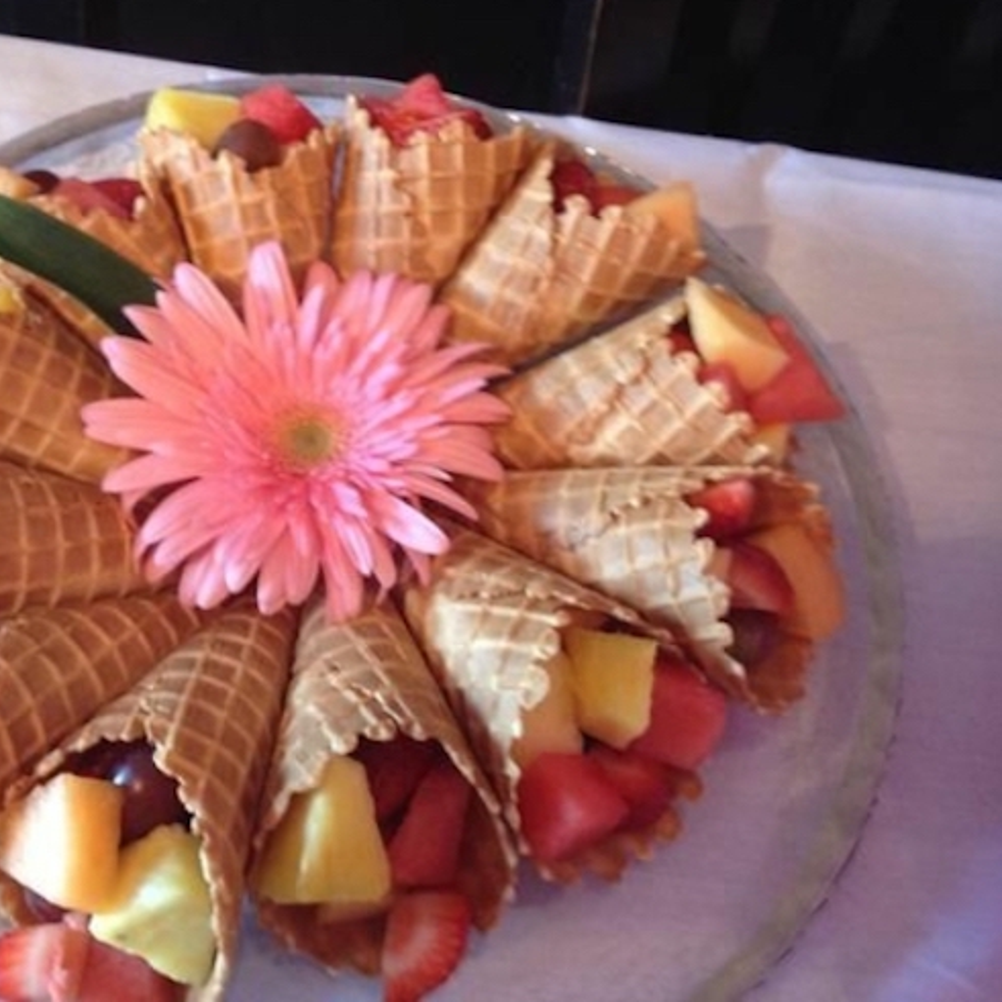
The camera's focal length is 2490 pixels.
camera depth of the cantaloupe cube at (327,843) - 60.9 centimetres
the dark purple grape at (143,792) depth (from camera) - 61.1 centimetres
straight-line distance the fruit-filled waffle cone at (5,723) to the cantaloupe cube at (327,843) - 8.6 centimetres
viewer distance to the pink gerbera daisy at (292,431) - 67.8 centimetres
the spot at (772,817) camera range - 65.9 centimetres
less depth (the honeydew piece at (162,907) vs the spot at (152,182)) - the honeydew piece at (162,907)
